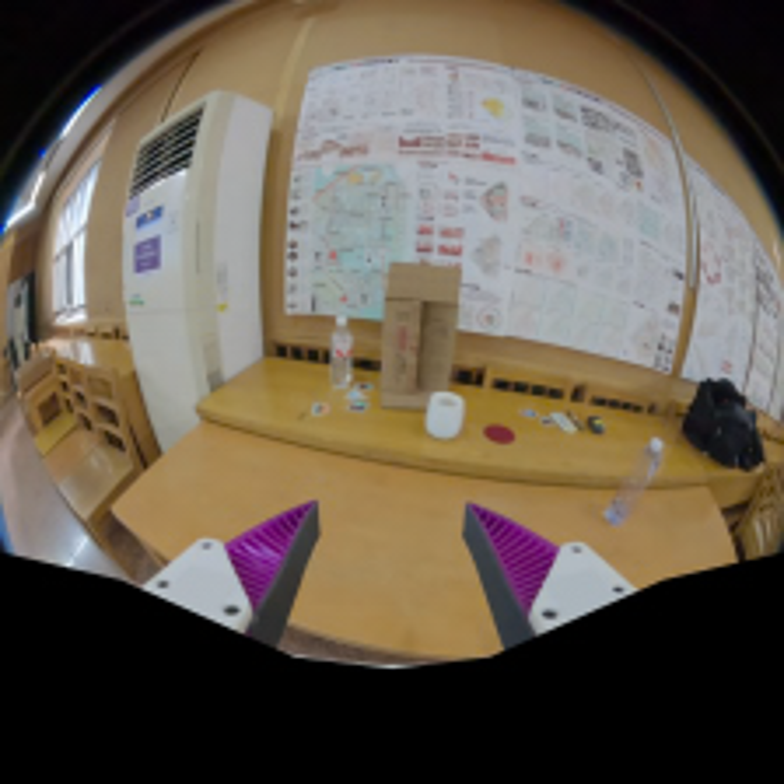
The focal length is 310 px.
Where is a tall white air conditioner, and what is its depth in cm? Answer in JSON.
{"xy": [190, 239], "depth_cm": 67.1}
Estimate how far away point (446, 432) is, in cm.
74.3
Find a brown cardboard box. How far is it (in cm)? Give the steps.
Location: (421, 313)
Edge pixels: (382, 333), (452, 339)
Size in the image = sqrt((452 - 382)^2 + (339 - 333)^2) = 70 px
True size: about 21.5 cm
Distance = focal length * true size / size in the image = 310 * 21.5 / 70 = 95.2 cm
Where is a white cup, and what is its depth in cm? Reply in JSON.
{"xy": [446, 418], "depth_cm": 72.6}
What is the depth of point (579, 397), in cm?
105.0
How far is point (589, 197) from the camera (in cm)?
73.8
